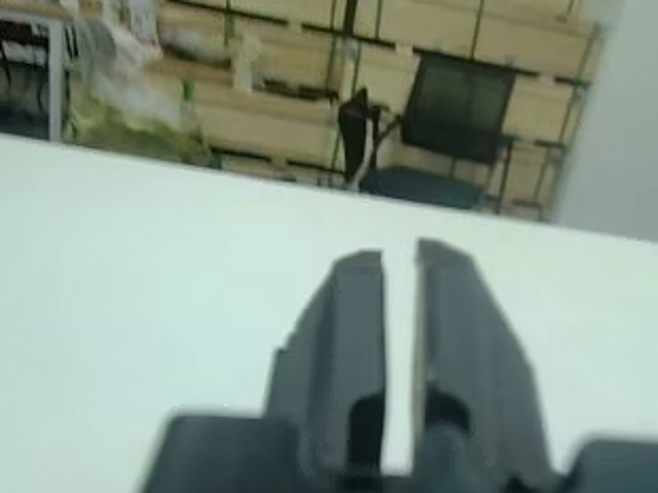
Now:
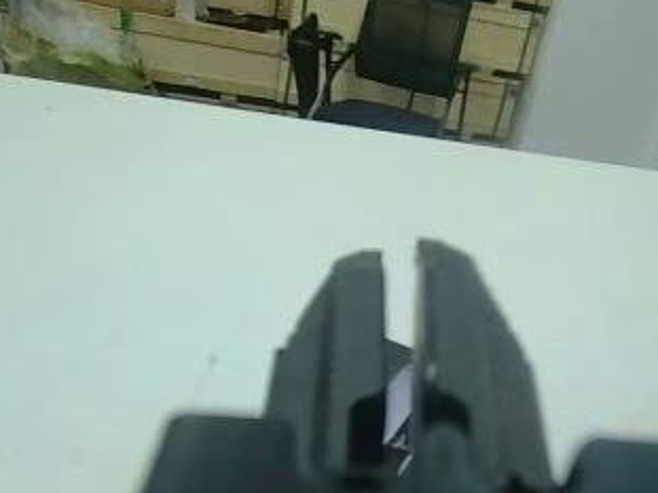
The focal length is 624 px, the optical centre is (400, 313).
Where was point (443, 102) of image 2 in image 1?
[485, 169]
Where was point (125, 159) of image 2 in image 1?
[201, 235]
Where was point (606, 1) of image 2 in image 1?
[646, 77]
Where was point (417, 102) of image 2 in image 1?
[459, 169]
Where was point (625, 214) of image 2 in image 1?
out of view
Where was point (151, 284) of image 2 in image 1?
[230, 362]
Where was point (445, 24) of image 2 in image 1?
[488, 97]
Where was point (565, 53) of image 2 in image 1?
[606, 127]
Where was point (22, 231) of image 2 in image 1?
[111, 306]
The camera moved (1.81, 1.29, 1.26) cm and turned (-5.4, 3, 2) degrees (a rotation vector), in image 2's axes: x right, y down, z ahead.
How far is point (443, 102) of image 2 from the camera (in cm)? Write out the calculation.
Same point in image 1: (485, 169)
Lens distortion: small
Corrected for the turn = (485, 169) rotated by (5.4, -3, -2) degrees = (448, 104)
Shift in x = 448 - 443 = 5 px, too small to triangulate
Depth by eye: about 294.6 cm
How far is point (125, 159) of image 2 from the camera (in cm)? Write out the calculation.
Same point in image 1: (201, 235)
Lens distortion: small
Corrected for the turn = (201, 235) rotated by (5.4, -3, -2) degrees = (157, 180)
Shift in x = 157 - 125 = 32 px
Pixels from centre = 157 - 400 = -243 px
Depth = (focal length * move right - pixels from centre * move ahead) / shift = (624 * 1.81 - (-243) * 1.26) / 32 = (1129.44 - (-306.18)) / 32 = 1435.62 / 32 = 44.9 cm
